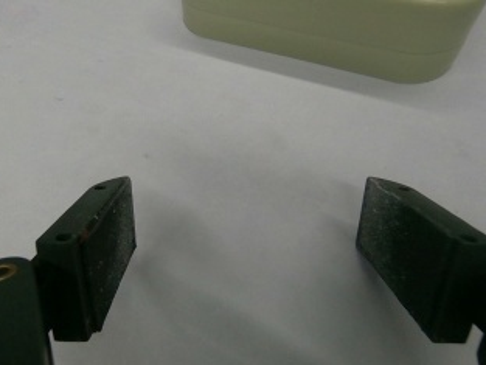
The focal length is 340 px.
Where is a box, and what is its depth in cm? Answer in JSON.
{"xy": [333, 36], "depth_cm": 13.1}
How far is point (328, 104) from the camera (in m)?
0.132
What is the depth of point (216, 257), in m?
0.106
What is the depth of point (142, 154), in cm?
12.7
